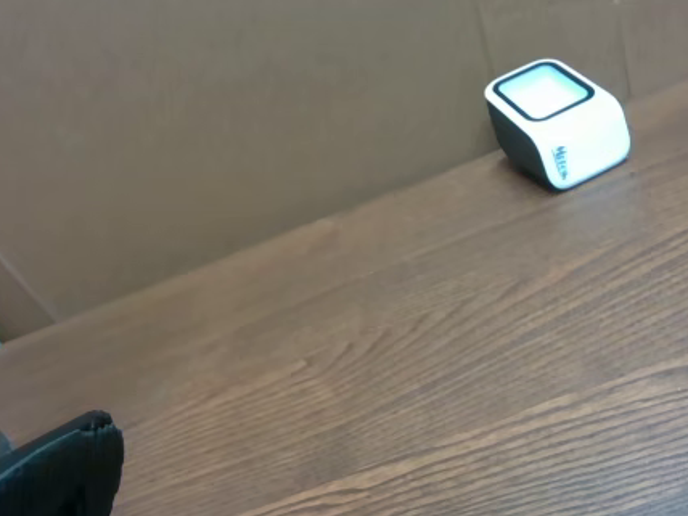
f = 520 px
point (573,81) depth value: 48 cm
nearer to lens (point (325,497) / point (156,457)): Point (325,497)
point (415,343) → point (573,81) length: 30 cm
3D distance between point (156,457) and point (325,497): 16 cm
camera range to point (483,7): 54 cm
